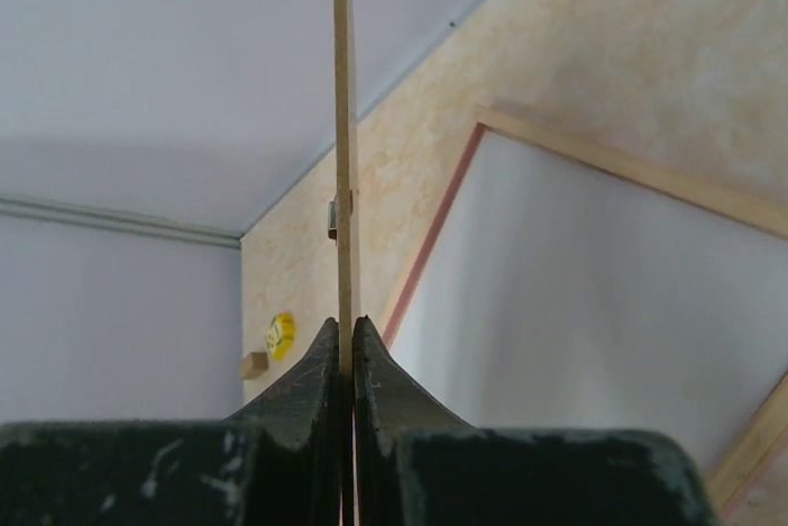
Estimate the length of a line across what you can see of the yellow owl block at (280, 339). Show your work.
Real size ≈ 7.3 cm
Edges: (280, 314), (280, 359)
Size in the image = 359 - 314 = 45 px
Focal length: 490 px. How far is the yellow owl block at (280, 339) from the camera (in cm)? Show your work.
Depth = focal length * real size / size in the image = 490 * 7.3 / 45 = 79.5 cm
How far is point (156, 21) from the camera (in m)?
0.54
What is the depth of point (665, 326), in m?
0.33
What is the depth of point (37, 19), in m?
0.52
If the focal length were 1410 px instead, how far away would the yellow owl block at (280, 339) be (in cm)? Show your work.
Depth = focal length * real size / size in the image = 1410 * 7.3 / 45 = 228.7 cm
